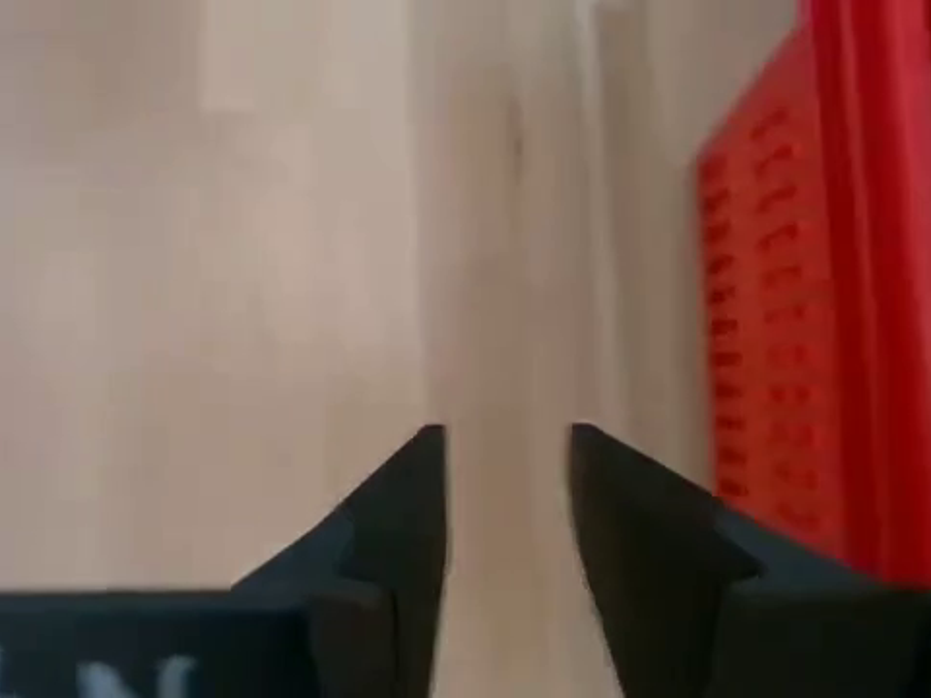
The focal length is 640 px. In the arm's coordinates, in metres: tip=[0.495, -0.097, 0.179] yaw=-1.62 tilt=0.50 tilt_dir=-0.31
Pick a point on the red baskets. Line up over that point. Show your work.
Red baskets: pixel (854, 291)
Going straight down, the gripper lands at: (417, 437)
Offset right in the image ≈ 0.075 m
Offset up in the image ≈ 0.033 m
Image right, in the arm's axes = (cos(yaw), sin(yaw)) = (cos(-1.62), sin(-1.62)) = (-0.049, -0.999)
Image up, in the arm's axes = (-sin(yaw), cos(yaw)) = (0.999, -0.049)
Move = offset right * image right + offset up * image up = 0.075 * (-0.049, -0.999) + 0.033 * (0.999, -0.049) = (0.029, -0.077) m
Goal = tip + move = (0.495, -0.097) + (0.029, -0.077) = (0.524, -0.174) m
Length of the move = sqrt(0.029^2 + (-0.077)^2) = 0.082 m
Already lined up (within 0.02 m)? 0.082 >= 0.02, so no
